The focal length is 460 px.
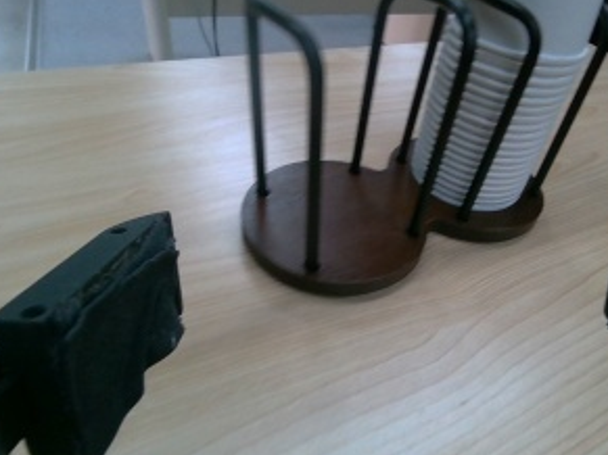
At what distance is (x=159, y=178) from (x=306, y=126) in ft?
0.40

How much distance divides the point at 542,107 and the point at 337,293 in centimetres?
14.6

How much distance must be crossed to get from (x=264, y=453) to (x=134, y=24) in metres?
2.44

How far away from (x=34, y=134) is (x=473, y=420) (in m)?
0.32

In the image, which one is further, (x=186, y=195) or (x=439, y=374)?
(x=186, y=195)

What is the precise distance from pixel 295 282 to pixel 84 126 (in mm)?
206

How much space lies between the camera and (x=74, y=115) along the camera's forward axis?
34.3cm

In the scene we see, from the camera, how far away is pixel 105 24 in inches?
86.24

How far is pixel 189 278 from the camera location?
0.24 meters

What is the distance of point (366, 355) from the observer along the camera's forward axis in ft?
0.68

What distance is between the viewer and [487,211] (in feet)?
0.90

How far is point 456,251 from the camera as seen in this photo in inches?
10.37

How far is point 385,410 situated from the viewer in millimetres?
190

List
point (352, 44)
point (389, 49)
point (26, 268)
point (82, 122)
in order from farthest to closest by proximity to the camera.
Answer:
point (352, 44), point (389, 49), point (82, 122), point (26, 268)

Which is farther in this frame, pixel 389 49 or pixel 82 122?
pixel 389 49

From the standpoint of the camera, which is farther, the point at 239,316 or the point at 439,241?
the point at 439,241

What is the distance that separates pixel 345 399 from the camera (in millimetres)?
192

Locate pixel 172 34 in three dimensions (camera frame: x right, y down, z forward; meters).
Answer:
(-0.424, -0.629, 1.510)

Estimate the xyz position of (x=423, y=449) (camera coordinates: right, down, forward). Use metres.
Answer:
(0.048, 0.089, 0.178)

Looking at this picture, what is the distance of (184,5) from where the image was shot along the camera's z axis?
4.528 ft

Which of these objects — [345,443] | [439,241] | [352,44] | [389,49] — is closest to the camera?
[345,443]

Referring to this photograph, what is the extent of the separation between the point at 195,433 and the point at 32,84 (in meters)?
0.32

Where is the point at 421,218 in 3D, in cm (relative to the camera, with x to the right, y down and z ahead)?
(6.5, -0.5, 24.5)
